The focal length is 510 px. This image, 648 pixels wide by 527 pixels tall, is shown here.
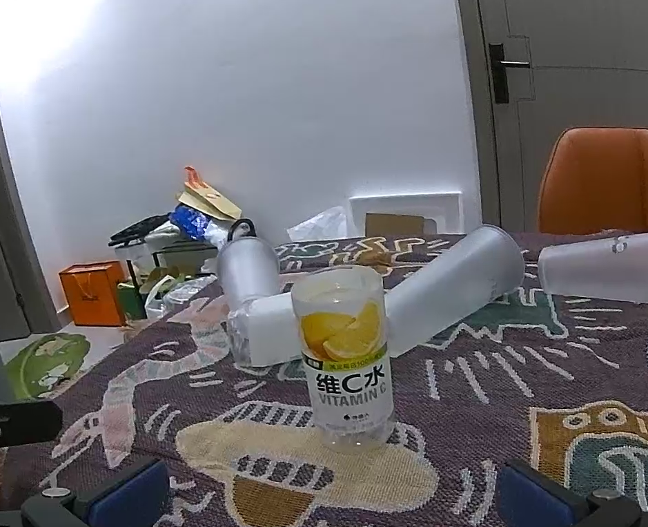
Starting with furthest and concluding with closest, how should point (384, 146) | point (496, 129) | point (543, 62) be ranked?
point (384, 146) > point (496, 129) > point (543, 62)

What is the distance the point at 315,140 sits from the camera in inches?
80.10

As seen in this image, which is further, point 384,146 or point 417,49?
point 384,146

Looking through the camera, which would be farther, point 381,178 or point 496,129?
point 381,178

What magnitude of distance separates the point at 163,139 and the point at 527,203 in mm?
1586

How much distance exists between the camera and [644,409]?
1.086ft

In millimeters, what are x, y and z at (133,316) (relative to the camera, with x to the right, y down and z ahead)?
(-951, 245, 2446)

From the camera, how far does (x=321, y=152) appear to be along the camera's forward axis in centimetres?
204.6

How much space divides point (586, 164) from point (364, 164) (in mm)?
1187

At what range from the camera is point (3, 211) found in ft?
8.063

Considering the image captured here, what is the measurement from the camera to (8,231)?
8.205 ft

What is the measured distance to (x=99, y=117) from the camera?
2321 mm

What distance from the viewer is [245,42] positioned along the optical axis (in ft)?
6.486

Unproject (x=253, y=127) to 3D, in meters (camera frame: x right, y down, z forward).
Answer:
(-0.291, -0.574, 2.099)

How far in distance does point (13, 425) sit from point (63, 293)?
9.570ft

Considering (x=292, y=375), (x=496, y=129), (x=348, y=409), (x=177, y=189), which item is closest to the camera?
(x=348, y=409)

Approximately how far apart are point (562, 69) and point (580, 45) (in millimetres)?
119

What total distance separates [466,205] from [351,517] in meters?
1.748

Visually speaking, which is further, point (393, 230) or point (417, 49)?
point (393, 230)

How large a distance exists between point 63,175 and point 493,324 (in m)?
2.619

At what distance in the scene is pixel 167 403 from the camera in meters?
0.450

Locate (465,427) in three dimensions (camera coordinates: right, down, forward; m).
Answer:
(0.105, 0.119, 0.357)

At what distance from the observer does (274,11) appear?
6.221 ft
